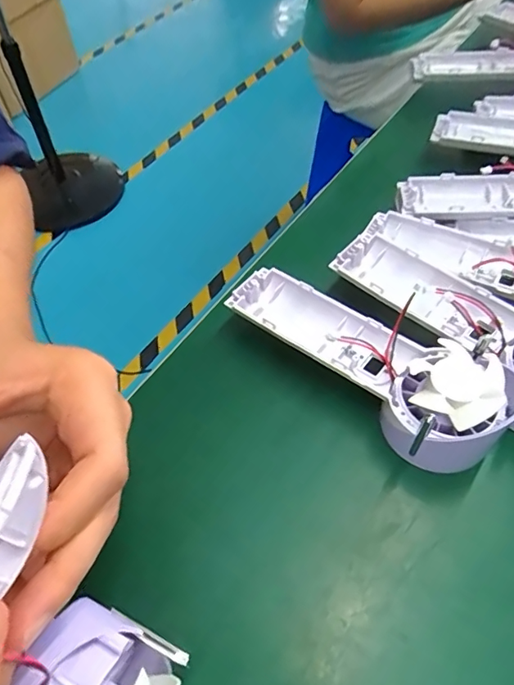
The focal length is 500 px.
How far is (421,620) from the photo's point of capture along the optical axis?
0.229 meters

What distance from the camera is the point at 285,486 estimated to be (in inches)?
10.58

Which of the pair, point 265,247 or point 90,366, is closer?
point 90,366

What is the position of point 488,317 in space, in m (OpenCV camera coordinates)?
(0.137, -0.015, 0.299)

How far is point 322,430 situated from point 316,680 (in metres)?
0.127

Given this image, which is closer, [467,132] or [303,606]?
[303,606]

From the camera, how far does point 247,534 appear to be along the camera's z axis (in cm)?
25.1

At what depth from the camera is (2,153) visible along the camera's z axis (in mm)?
359

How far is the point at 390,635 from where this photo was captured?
22.6cm

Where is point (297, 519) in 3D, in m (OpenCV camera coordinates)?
(0.021, 0.093, 0.258)

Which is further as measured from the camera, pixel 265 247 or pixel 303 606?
pixel 265 247

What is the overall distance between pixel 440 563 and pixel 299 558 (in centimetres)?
7.1

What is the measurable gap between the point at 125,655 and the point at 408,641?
0.418ft

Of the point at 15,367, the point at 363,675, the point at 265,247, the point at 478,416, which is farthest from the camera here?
the point at 265,247

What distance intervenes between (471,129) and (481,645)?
1.263 ft

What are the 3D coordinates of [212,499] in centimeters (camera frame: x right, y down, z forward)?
(-2.4, 8.4, 26.0)

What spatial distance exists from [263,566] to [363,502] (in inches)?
2.52

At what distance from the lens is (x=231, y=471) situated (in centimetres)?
27.0

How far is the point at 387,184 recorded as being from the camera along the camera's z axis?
1.631ft

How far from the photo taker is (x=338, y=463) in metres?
0.280

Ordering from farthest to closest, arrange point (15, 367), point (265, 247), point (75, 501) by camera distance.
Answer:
point (265, 247)
point (15, 367)
point (75, 501)

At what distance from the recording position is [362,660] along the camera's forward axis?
0.220 metres

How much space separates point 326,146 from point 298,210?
1.354 feet
